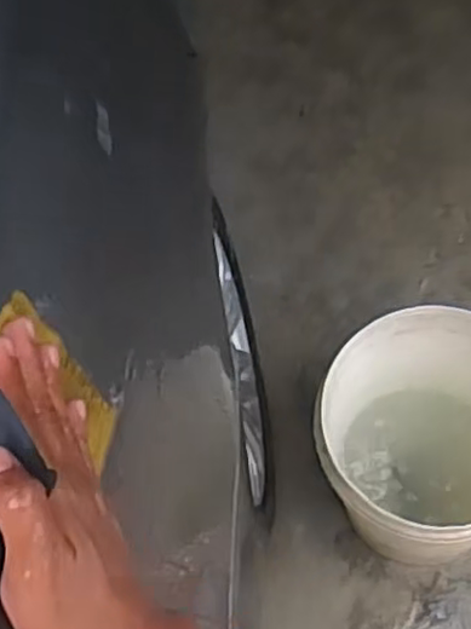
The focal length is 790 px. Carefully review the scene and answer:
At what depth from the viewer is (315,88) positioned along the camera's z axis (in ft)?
5.637

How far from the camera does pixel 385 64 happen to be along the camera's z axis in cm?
173.5

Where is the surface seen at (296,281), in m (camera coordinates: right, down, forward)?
(0.118, -0.063, 1.529)

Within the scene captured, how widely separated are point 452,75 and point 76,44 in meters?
1.251

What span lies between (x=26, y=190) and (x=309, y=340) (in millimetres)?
1031

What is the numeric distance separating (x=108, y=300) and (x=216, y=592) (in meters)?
0.269

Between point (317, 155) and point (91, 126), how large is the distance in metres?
1.042

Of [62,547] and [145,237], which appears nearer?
[62,547]

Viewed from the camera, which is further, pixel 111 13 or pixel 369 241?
pixel 369 241

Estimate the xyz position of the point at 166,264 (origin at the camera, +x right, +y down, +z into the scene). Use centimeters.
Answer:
(-5.5, -4.1, 66.7)

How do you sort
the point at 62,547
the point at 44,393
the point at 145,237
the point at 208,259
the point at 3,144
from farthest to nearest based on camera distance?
1. the point at 208,259
2. the point at 145,237
3. the point at 3,144
4. the point at 44,393
5. the point at 62,547

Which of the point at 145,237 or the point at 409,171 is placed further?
the point at 409,171

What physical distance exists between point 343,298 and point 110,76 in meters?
0.942

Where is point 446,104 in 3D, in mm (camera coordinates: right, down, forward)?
(451, -448, 1676)

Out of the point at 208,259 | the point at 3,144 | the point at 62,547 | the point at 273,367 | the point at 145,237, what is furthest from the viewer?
the point at 273,367

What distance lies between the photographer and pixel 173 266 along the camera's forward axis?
68.4cm

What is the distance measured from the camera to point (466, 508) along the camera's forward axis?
120.2cm

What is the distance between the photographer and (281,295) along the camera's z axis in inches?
59.71

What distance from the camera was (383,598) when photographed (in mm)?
1254

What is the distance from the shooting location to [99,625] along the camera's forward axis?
36.5 centimetres

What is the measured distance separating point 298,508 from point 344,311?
0.386 meters

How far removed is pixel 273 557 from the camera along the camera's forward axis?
4.391 feet

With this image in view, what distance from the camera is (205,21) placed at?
1.801 meters
